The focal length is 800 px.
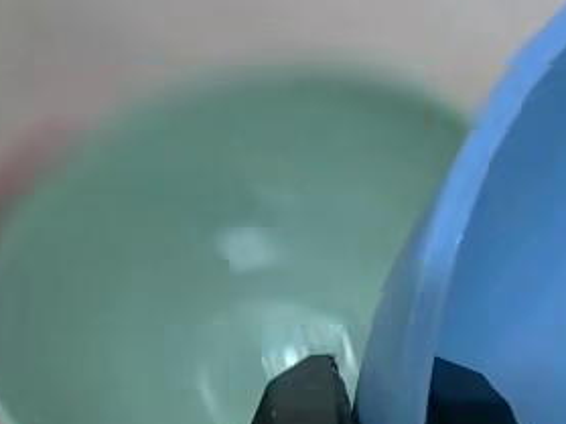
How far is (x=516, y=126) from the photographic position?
0.080m

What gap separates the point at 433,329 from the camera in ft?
0.216

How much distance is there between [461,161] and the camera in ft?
0.228

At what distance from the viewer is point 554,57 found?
0.074 m

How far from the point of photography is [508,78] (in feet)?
0.237

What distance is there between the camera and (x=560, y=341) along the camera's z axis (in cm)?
12.3

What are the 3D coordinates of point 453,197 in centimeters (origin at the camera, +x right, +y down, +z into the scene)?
(1.4, -0.1, 6.8)

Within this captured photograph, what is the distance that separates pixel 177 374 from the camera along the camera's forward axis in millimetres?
227

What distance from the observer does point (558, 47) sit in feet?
0.243

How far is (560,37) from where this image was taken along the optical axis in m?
0.074
